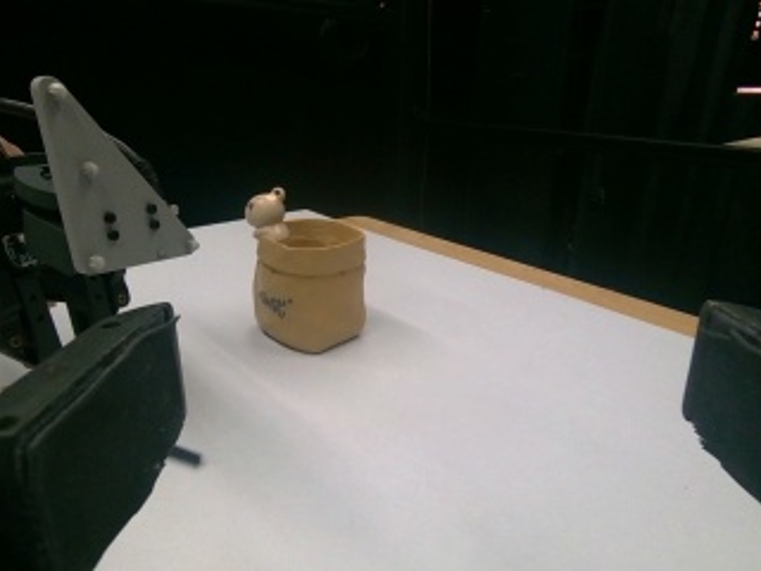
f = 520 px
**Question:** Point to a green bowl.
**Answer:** not in this picture

